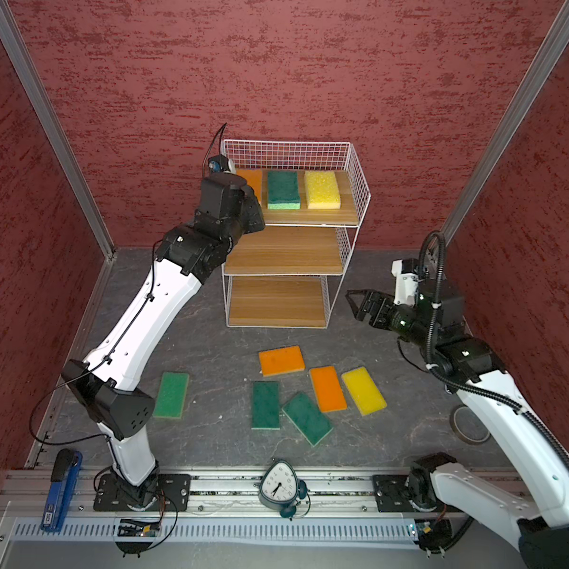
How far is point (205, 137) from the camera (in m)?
0.939
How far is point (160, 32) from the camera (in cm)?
75.4
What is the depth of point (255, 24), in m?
0.736
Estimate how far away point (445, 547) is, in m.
0.694
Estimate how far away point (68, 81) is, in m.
0.841
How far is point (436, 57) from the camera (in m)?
0.787
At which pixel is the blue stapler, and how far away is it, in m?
(63, 489), 0.737 m
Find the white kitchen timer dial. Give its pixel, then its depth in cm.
(279, 488), 72.9 cm
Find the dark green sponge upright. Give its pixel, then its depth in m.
(265, 393), 0.890 m
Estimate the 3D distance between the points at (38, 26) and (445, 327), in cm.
102.6
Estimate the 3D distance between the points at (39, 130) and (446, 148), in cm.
110.1
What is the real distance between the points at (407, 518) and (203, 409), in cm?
51.4
